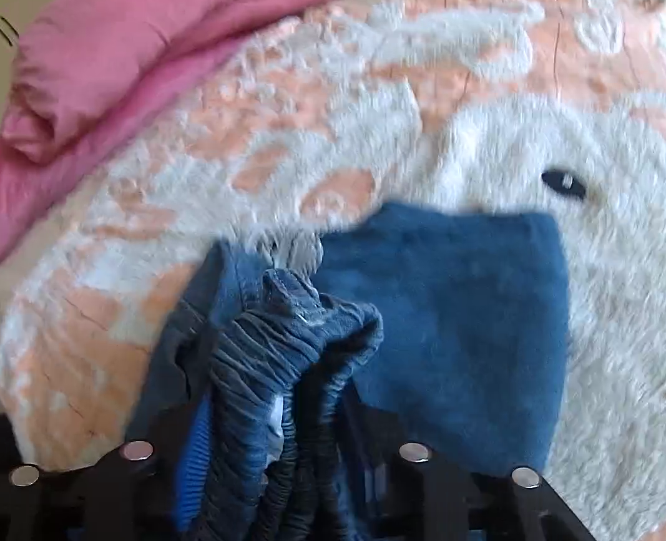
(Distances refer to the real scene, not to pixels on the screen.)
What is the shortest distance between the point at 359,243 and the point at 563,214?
0.123m

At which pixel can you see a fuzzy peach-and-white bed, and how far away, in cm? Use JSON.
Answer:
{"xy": [497, 79], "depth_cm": 27.5}

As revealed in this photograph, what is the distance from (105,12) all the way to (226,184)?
0.370 m

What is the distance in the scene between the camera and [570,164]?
206 mm

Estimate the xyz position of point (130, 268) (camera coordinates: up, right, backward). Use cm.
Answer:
(0.3, -17.9, -30.7)

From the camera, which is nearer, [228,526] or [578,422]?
[228,526]

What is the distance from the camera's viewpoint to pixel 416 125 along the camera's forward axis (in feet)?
0.892

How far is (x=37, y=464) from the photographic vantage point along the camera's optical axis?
233 mm

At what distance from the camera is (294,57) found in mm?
438

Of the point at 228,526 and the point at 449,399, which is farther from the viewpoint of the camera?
the point at 449,399

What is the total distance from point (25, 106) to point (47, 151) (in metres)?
0.093

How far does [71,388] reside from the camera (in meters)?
0.250

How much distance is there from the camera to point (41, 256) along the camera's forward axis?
429 millimetres

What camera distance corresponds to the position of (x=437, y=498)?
6.3 centimetres

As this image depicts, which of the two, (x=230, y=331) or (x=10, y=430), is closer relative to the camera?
(x=230, y=331)

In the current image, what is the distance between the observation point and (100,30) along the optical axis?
385 millimetres

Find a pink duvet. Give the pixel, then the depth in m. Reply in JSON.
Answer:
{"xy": [166, 29], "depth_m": 0.452}

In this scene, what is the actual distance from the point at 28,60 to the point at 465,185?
0.631 metres

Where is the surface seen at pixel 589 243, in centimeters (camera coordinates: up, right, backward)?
(1.5, 13.9, -17.1)
